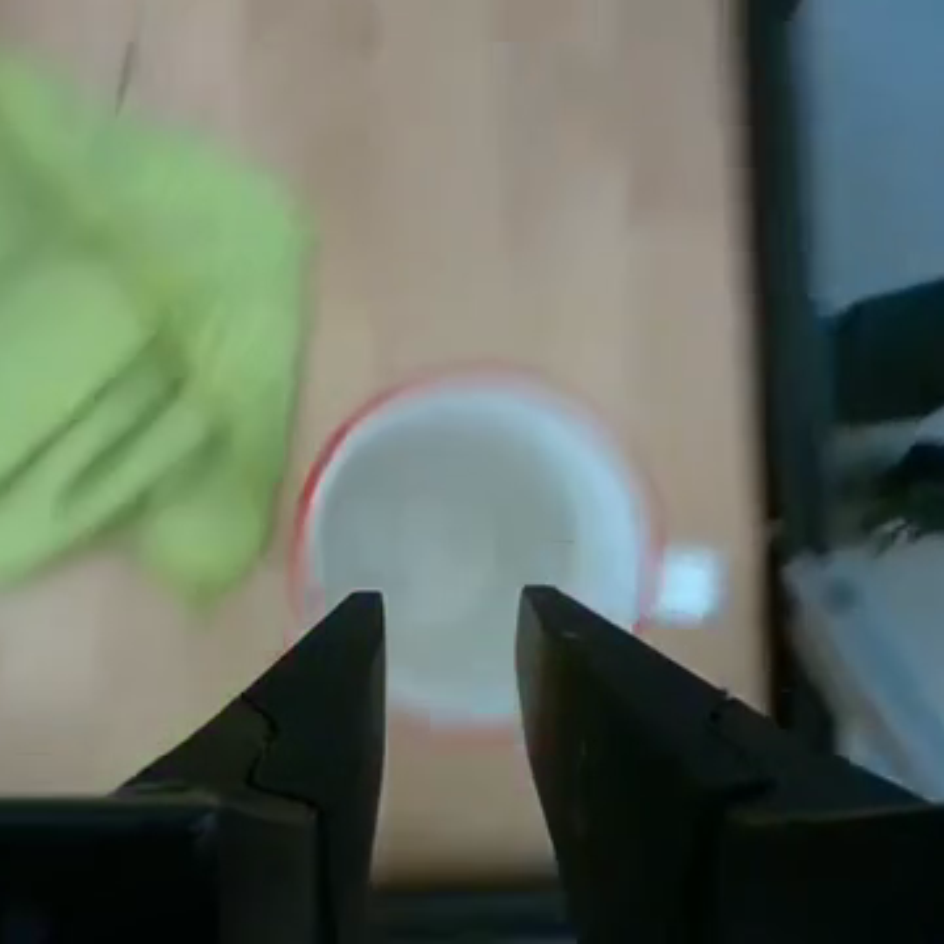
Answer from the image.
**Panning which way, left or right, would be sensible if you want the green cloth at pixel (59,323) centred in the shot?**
left

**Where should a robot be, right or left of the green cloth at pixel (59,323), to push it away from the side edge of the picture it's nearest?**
left

